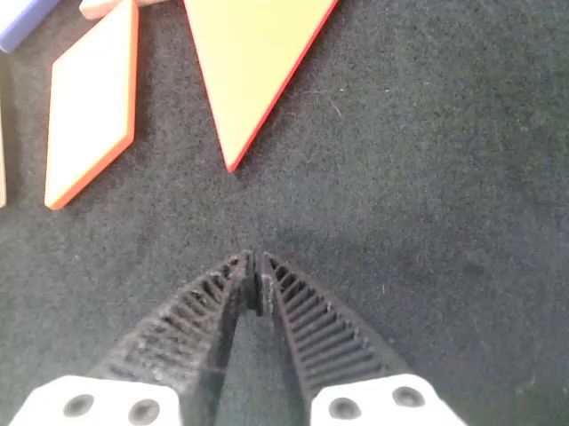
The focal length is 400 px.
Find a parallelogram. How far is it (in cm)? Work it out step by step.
Pixel: (93, 97)
Endpoints: (49, 102), (135, 107)
Span in pixels = √((135 − 49)² + (107 − 102)²) = 86 px
True span ≈ 2.7 cm
Depth = focal length × true span / span in pixels = 400 × 2.7 / 86 = 12.6 cm
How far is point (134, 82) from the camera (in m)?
0.135
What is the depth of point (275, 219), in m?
0.133
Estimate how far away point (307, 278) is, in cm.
11.3
